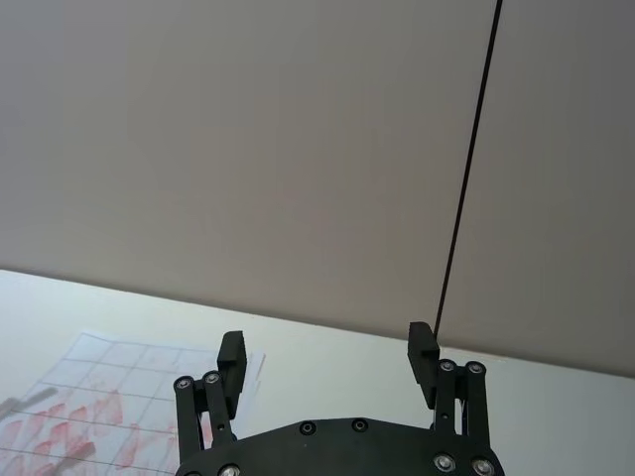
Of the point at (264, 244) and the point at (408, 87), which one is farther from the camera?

the point at (264, 244)

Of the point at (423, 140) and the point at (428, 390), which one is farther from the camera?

the point at (423, 140)

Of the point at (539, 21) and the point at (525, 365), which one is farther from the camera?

the point at (525, 365)

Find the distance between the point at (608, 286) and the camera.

Roughly 0.406 metres from the viewpoint.

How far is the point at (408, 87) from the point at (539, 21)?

Best guess: 0.123 metres.

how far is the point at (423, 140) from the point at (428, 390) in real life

Approximately 0.295 metres.

